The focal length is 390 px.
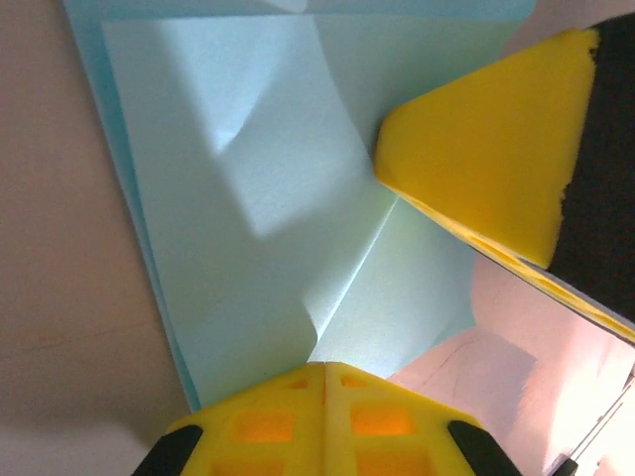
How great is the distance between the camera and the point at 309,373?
3.29 inches

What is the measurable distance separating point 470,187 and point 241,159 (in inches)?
1.53

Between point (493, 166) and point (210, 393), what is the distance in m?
0.067

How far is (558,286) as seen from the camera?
0.062 m

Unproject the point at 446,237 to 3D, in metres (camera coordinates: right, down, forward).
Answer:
(0.038, 0.000, 0.115)

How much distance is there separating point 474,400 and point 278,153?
0.156m

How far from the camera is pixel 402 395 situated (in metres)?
0.072

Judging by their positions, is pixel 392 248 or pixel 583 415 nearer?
pixel 392 248

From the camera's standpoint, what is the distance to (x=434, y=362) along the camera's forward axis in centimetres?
13.6

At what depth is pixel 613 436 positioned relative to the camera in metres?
0.557

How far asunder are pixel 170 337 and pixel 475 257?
0.329 feet

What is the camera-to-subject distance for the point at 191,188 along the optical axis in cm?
6.2

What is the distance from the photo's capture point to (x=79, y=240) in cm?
5.4

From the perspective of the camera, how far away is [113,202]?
0.182 ft

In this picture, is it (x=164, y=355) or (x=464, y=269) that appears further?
(x=464, y=269)

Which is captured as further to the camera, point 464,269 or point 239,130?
point 464,269

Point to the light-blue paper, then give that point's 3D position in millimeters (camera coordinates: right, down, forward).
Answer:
(258, 178), at (-10, -10, 68)

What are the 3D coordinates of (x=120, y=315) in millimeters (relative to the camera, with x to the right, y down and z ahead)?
(-31, 12, 61)
